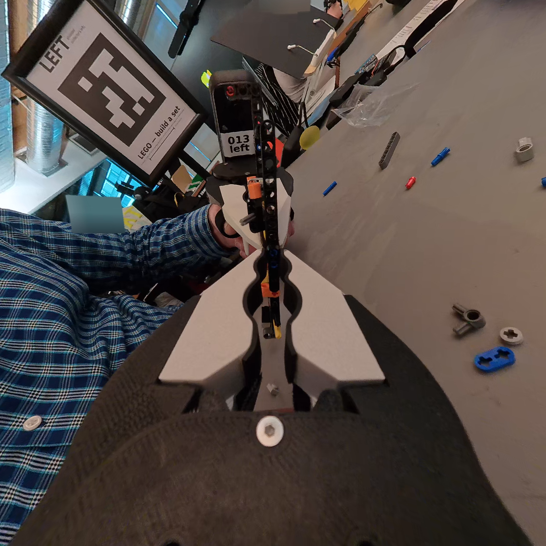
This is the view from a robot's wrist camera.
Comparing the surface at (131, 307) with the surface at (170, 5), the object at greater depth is the surface at (170, 5).
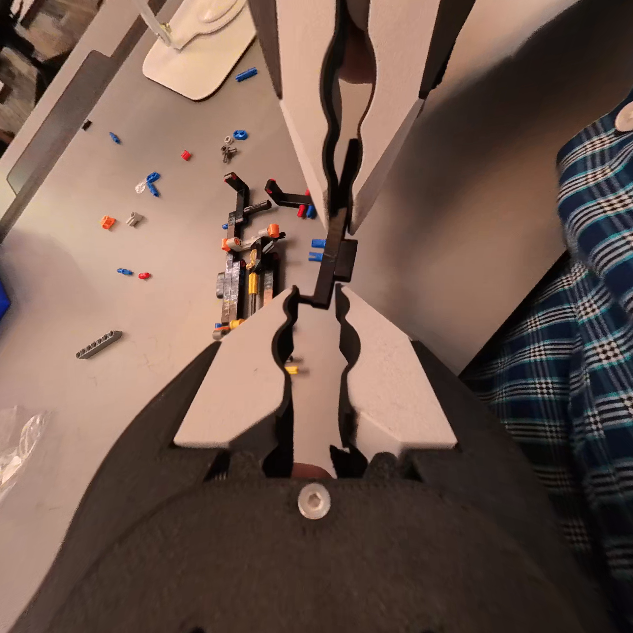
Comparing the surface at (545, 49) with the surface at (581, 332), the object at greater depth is the surface at (545, 49).
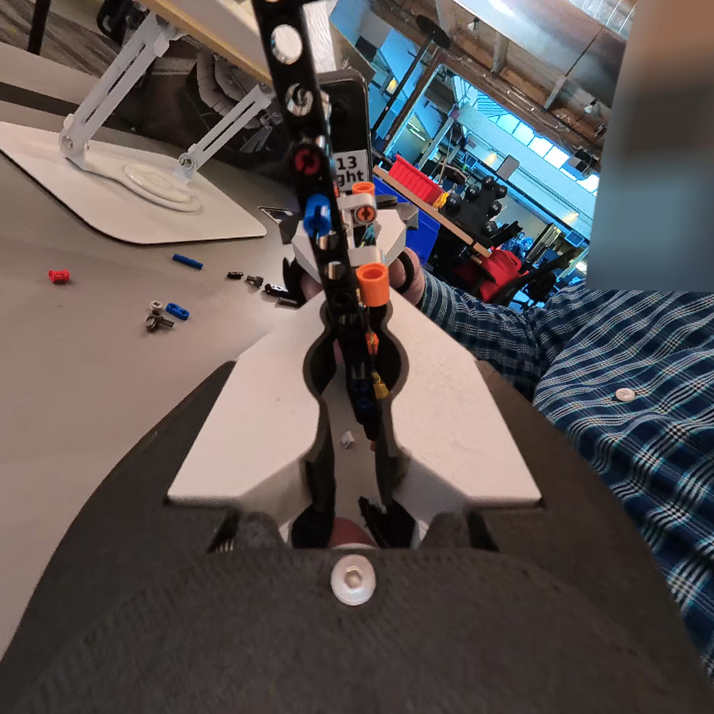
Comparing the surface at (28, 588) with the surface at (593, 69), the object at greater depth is the surface at (593, 69).
